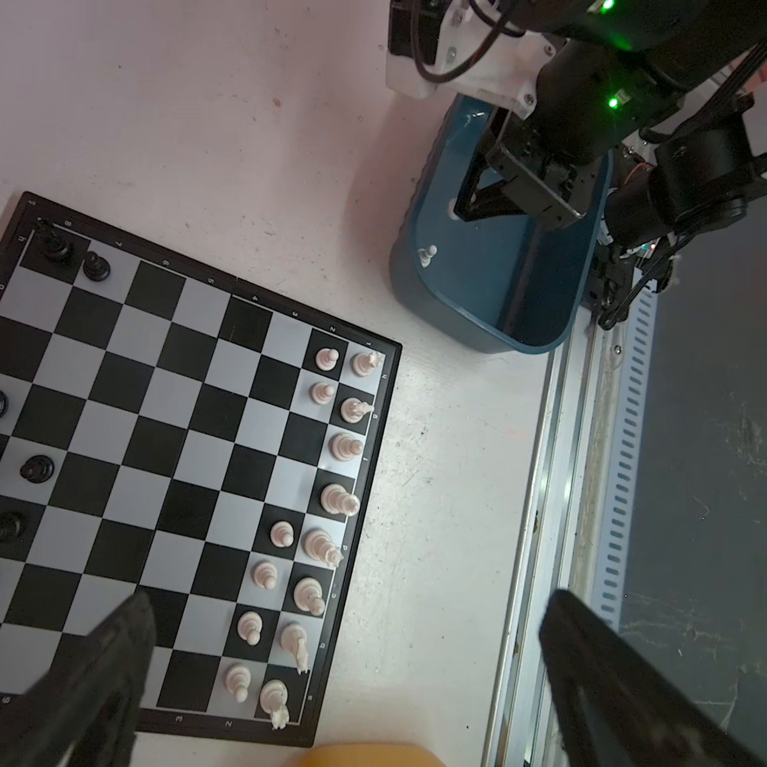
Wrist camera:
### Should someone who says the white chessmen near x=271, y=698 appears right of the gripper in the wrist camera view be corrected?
Yes

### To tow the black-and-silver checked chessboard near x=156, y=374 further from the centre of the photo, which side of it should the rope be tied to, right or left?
Left

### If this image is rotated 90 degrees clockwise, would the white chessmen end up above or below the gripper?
Above

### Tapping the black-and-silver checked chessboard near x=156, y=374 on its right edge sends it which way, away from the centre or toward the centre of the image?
Away from the centre

